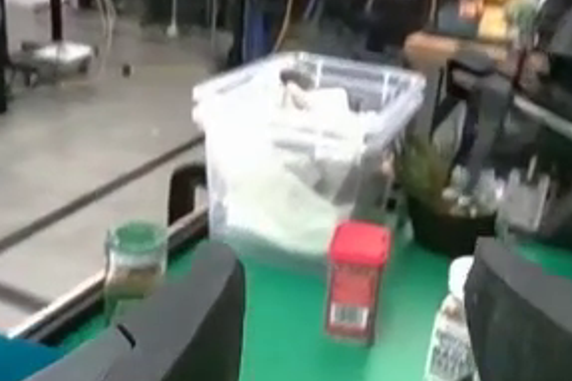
Prompt: Swinging the camera left or right: which one points it more away from the green-lidded jar?
Response: right

Prompt: Which direction of camera yaw, left or right, would take the green-lidded jar farther from the middle of the image?
Response: right

